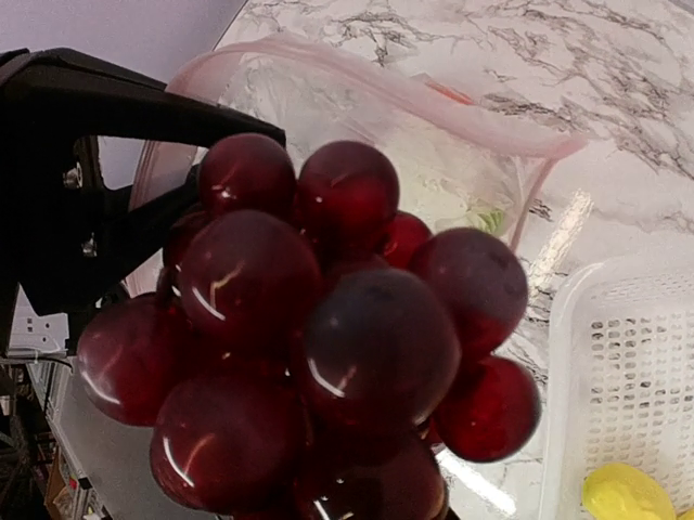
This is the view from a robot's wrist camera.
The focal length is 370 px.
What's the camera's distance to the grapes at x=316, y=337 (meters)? 0.061 meters
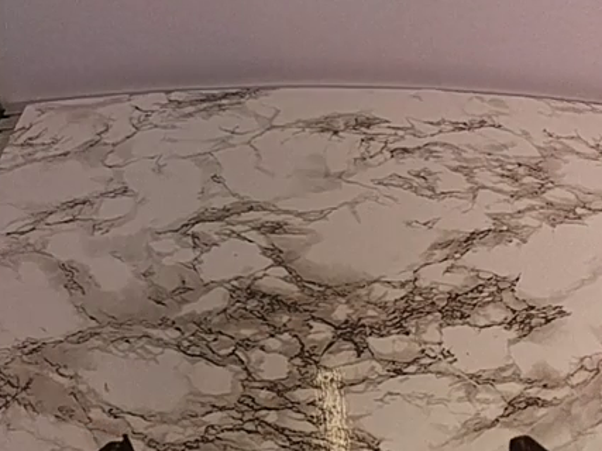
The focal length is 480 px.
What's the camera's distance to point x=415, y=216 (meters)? 0.426 meters
